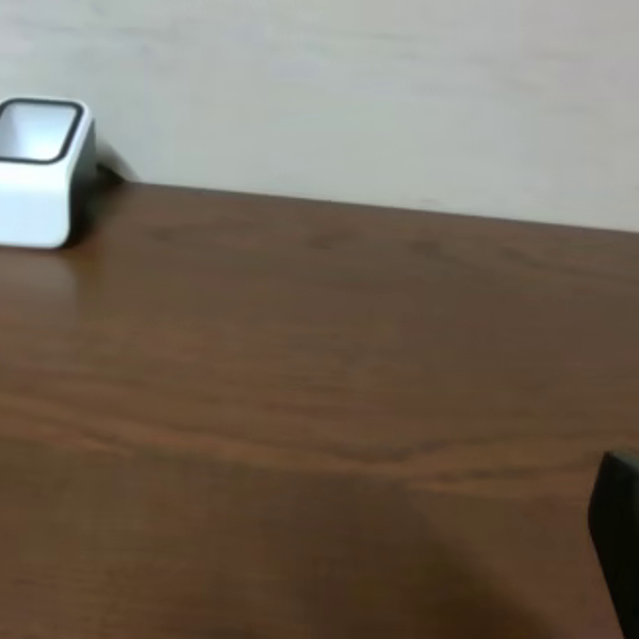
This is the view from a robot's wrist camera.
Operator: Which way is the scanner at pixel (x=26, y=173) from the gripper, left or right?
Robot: It's left for the scanner at pixel (x=26, y=173).
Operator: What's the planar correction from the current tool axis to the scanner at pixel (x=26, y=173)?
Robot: You'd move 17.5 centimeters to the left and 4.8 centimeters down.
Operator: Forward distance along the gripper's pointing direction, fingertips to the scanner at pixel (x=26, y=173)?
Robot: 38.0 centimeters or so.
